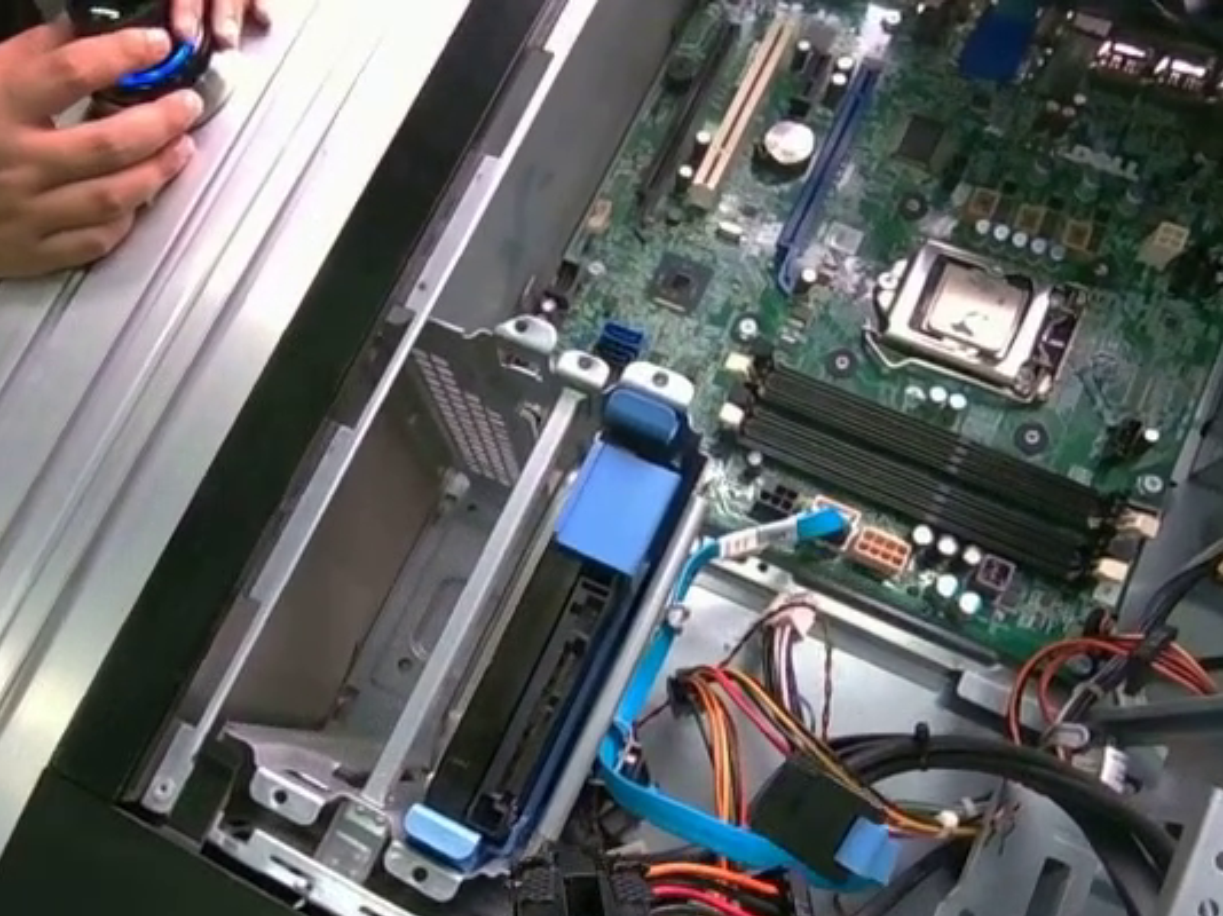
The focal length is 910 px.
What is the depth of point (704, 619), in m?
0.35
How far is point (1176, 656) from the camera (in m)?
0.28
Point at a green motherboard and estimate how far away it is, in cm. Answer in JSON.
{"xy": [832, 154], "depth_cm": 37.0}
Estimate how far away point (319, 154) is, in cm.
42.4
